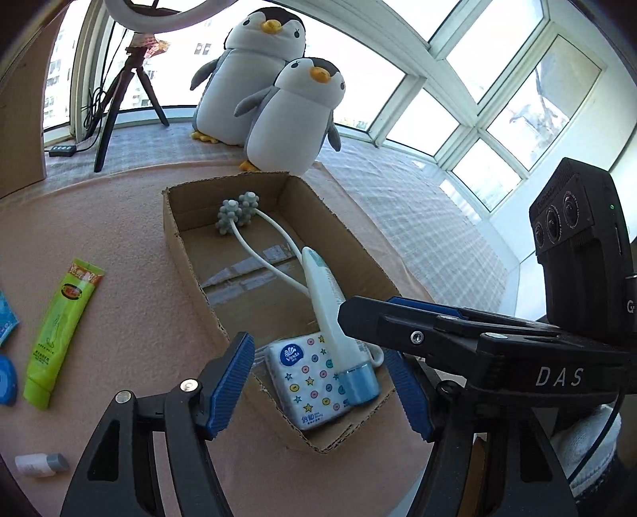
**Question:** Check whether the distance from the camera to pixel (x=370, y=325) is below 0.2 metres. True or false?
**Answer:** true

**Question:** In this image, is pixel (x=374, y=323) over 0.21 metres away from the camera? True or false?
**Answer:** false

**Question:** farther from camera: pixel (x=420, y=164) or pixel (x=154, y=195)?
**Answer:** pixel (x=420, y=164)

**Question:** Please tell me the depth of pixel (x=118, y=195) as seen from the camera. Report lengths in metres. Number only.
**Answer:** 0.226

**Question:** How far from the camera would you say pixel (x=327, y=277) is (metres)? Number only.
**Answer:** 0.221

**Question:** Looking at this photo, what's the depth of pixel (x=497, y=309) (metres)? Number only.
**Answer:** 0.525

